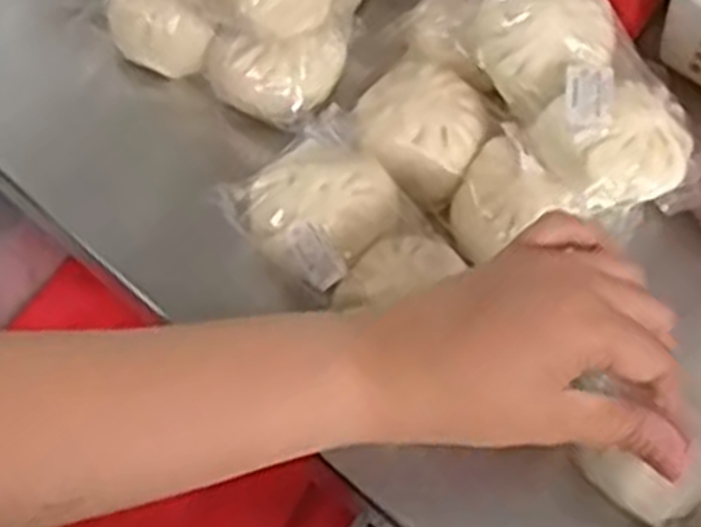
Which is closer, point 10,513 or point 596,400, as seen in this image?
point 10,513

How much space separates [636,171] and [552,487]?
5.98 inches

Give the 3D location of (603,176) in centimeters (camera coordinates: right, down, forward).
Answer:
(11.0, -3.8, 46.3)

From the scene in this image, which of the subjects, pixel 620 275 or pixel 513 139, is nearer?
pixel 620 275

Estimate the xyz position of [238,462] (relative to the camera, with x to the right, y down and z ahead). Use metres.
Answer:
(-0.039, 0.068, 0.371)

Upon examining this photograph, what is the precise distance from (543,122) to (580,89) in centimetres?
2.5

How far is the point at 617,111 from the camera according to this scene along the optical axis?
458mm

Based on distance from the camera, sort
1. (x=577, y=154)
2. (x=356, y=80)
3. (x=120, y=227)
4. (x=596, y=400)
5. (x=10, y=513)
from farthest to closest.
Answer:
1. (x=120, y=227)
2. (x=356, y=80)
3. (x=577, y=154)
4. (x=596, y=400)
5. (x=10, y=513)

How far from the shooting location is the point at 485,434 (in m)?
0.387

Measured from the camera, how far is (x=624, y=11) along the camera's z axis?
0.534m

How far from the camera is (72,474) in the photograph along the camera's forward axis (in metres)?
0.352

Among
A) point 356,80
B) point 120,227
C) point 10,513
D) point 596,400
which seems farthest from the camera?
point 120,227

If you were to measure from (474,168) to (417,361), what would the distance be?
15.3cm

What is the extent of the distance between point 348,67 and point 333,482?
0.301 m

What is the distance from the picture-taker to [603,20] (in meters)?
0.486

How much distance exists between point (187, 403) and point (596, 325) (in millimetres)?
142

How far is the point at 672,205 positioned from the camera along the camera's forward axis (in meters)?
0.512

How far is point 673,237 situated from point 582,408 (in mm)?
179

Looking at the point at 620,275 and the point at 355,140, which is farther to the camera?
the point at 355,140

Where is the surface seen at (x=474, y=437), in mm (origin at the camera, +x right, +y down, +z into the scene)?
(44, 61, 387)

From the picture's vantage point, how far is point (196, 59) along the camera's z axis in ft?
1.695

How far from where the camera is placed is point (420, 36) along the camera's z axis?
0.532 m

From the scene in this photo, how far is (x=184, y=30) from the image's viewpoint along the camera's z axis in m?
0.503
